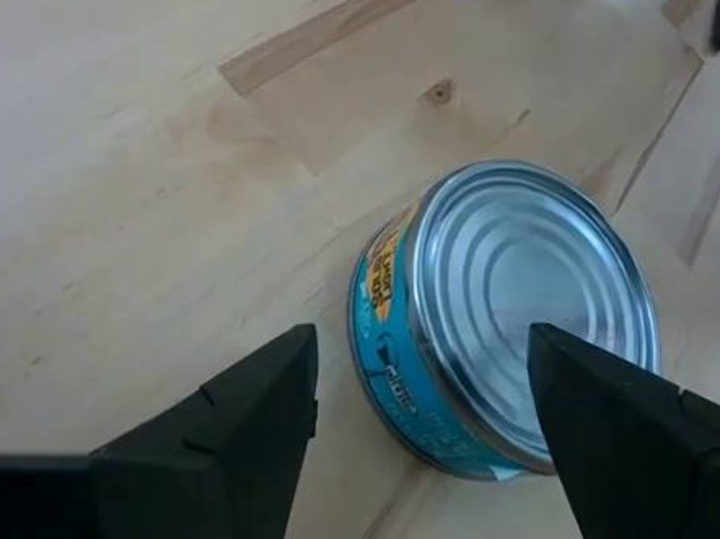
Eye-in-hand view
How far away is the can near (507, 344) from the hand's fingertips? ~2.4 cm
